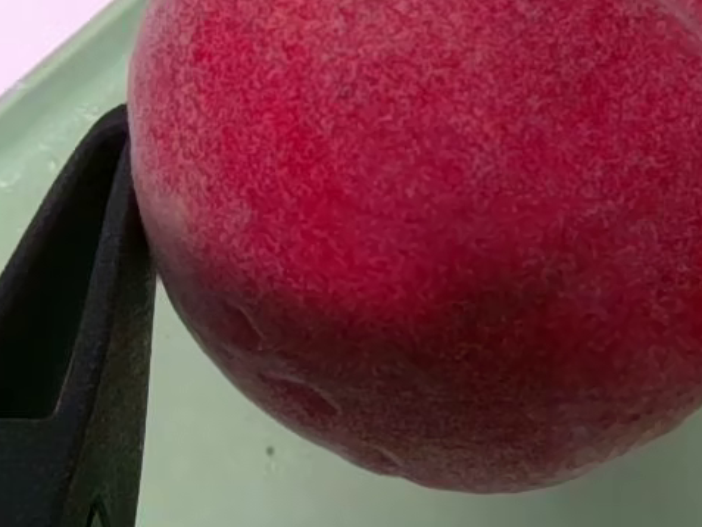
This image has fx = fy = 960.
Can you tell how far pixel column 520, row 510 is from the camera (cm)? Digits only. 18.6
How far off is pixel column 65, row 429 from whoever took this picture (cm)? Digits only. 7.9
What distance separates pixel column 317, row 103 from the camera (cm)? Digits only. 8.4
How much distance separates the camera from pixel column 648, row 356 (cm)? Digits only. 8.6
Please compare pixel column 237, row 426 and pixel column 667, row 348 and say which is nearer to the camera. pixel column 667, row 348
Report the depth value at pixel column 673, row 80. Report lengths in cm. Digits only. 8.3
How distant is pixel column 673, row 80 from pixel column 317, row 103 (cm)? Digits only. 3.2
